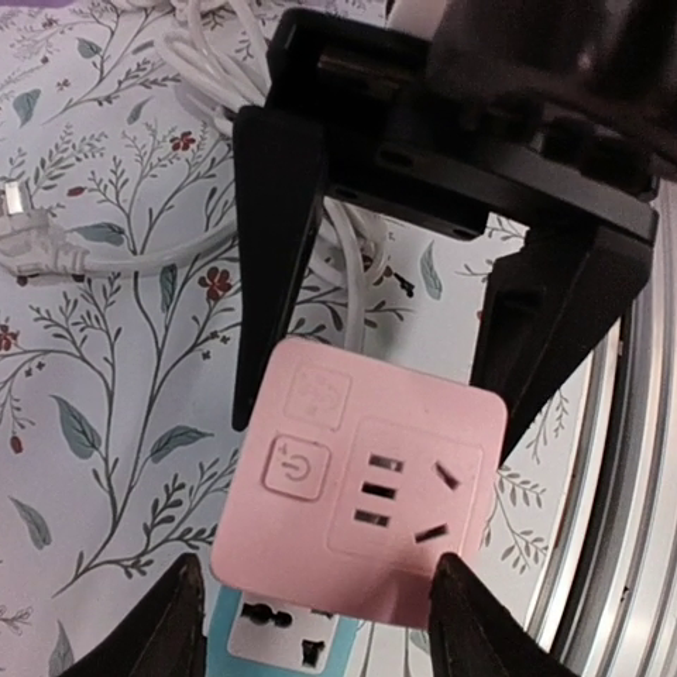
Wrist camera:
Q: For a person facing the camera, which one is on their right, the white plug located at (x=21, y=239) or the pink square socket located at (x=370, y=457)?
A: The white plug.
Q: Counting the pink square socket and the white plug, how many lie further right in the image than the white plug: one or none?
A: One.
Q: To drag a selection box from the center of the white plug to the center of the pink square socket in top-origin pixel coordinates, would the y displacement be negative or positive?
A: Positive.
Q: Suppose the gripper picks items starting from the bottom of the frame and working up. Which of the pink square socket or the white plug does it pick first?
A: The pink square socket.
